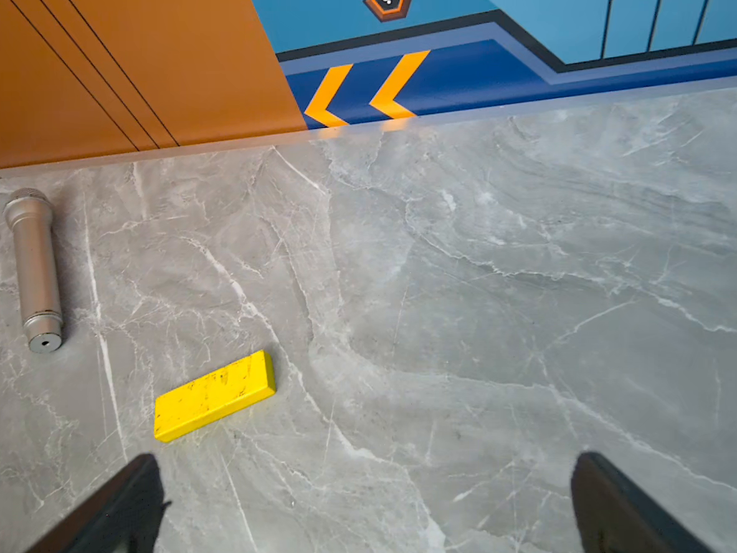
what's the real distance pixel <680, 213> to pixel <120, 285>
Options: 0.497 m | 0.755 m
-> 0.497 m
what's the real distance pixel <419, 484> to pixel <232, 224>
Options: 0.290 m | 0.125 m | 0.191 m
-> 0.290 m
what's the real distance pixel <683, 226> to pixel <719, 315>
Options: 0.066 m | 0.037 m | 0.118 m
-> 0.066 m
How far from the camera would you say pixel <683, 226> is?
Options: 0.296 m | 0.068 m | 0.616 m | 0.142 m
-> 0.296 m
